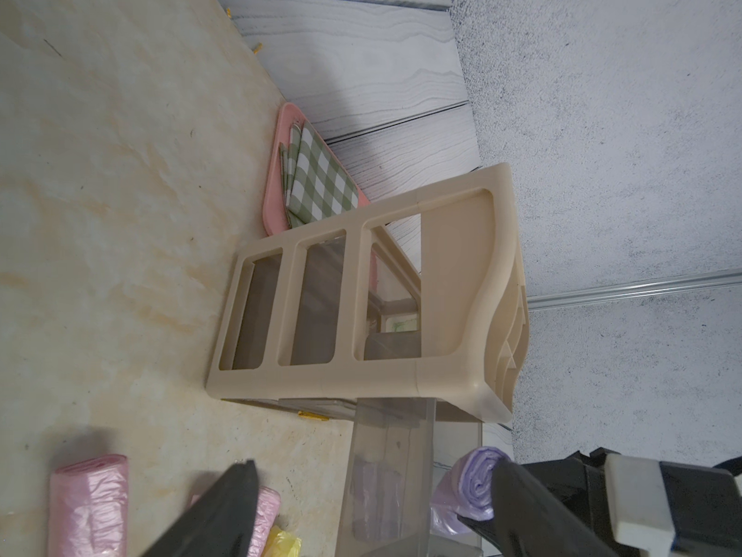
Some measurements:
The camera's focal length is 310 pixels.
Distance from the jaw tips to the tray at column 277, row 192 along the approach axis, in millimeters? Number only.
374
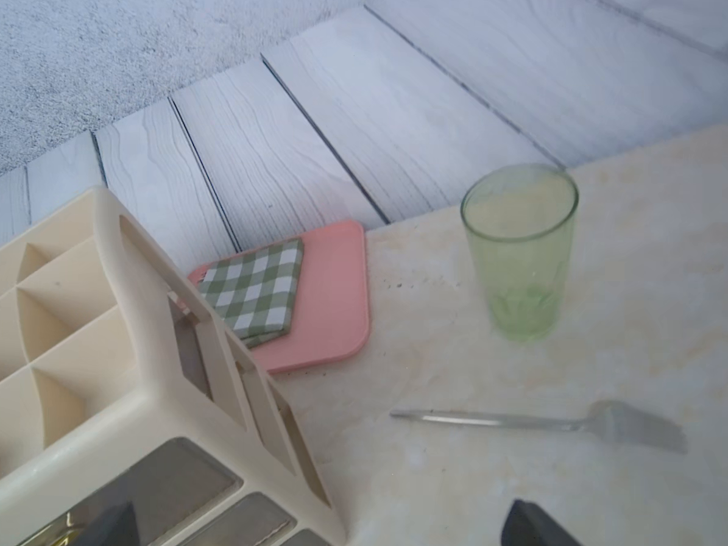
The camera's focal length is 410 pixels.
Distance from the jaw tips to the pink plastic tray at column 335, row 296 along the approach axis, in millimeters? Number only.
371
